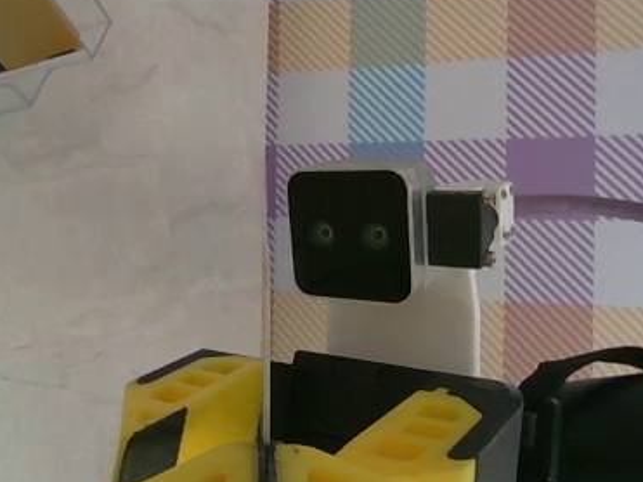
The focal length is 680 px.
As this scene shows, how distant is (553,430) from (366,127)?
0.635 m

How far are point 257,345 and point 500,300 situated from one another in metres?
0.266

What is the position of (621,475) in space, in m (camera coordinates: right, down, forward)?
(0.101, 0.079, 0.240)

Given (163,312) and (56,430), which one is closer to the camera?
(56,430)

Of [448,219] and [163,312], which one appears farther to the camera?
[163,312]

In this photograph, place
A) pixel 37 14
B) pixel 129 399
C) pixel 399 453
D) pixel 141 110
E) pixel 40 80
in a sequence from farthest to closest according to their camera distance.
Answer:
pixel 141 110, pixel 40 80, pixel 37 14, pixel 129 399, pixel 399 453

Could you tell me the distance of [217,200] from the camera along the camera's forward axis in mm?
633

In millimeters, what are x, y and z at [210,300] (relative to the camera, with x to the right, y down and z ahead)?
(-102, 55, 621)

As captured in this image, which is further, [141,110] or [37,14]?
[141,110]

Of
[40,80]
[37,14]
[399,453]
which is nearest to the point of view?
[399,453]

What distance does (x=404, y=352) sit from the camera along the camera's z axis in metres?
0.220

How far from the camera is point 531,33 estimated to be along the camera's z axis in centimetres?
75.0

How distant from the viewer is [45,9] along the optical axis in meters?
0.252

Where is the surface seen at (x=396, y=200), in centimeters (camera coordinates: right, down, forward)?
(2.1, -1.2, 20.0)

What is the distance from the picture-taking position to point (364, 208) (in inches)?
8.08

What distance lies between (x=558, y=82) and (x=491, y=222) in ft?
1.945

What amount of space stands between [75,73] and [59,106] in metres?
0.028

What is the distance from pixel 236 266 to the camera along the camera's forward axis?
67.8 cm

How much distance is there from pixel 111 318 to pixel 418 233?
12.70 inches

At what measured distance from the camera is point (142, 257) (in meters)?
0.505

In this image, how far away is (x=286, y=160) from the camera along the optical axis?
82.6 cm

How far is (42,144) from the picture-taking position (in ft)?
1.287

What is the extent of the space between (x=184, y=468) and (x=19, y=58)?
242mm
